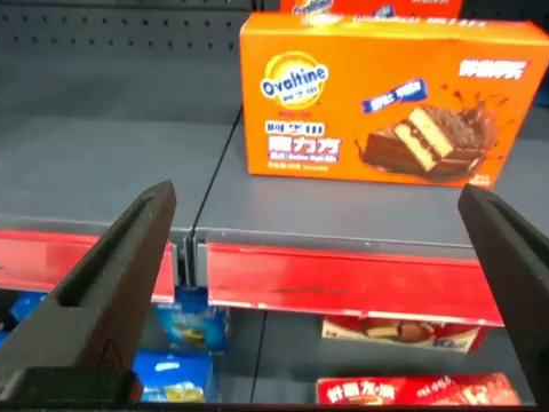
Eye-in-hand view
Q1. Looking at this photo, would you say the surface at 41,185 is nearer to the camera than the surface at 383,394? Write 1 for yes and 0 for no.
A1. 1

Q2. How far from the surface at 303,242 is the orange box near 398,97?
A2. 10.1 centimeters

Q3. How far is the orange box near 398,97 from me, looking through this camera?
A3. 21.3 centimeters

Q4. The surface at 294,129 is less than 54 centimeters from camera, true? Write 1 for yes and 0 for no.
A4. 1

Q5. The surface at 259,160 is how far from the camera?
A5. 24.9 centimeters

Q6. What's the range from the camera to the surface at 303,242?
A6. 21.8 centimeters

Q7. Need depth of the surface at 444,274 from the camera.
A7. 21.0 centimeters

